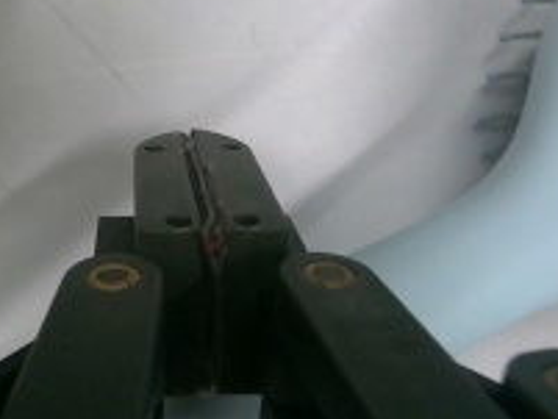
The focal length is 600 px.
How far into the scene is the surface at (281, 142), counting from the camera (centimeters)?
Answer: Maybe 11.7 centimeters.
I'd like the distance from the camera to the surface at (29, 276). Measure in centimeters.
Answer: I'd say 10.7 centimeters.
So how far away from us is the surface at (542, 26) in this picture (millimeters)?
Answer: It's about 126 millimeters away.
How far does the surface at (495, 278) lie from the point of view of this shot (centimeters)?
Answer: Maybe 11.0 centimeters.
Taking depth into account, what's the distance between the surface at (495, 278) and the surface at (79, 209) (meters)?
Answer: It's about 0.074 meters.
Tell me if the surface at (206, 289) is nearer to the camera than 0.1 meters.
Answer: yes
